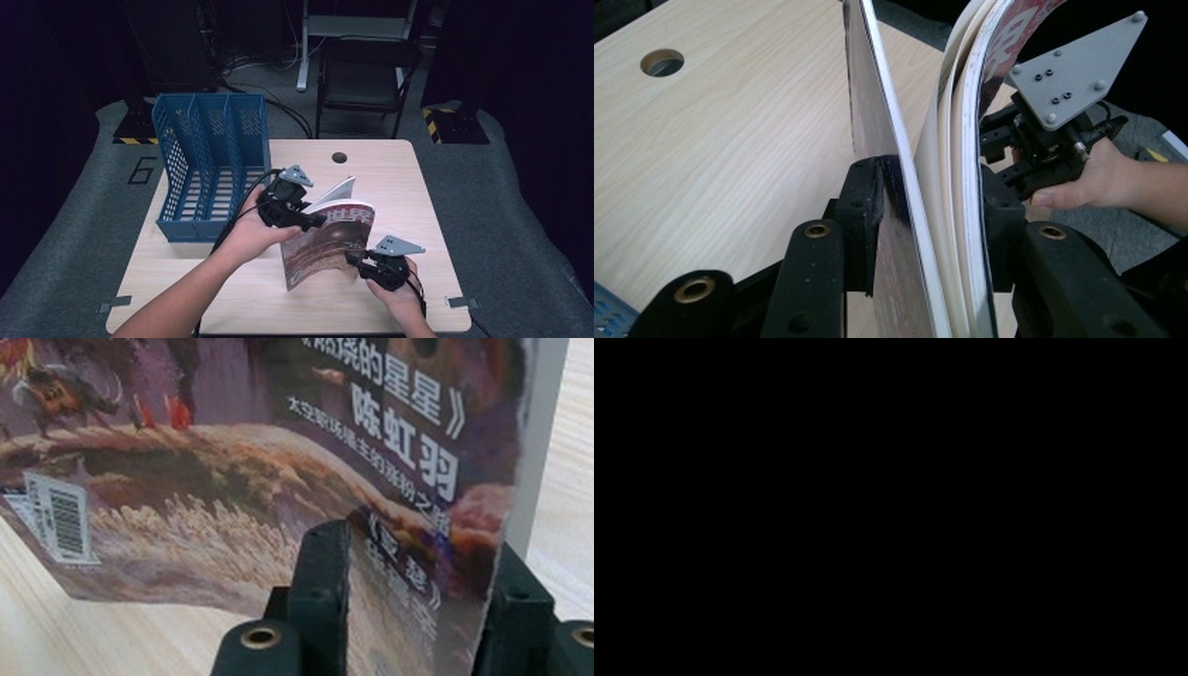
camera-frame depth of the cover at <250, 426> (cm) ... 11.9
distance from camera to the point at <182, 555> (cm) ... 18.4
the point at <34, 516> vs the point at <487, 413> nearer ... point at <487, 413>
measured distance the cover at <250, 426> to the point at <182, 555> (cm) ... 8.1
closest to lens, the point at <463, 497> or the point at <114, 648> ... point at <463, 497>
